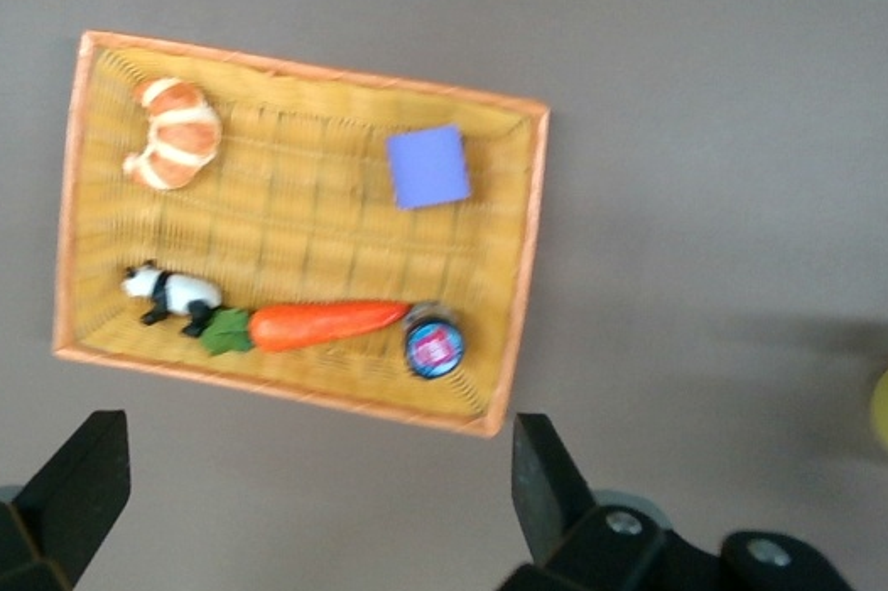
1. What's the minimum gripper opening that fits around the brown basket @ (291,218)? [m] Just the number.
0.278
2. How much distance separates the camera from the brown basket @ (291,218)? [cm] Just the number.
61.0
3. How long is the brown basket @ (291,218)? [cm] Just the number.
40.1
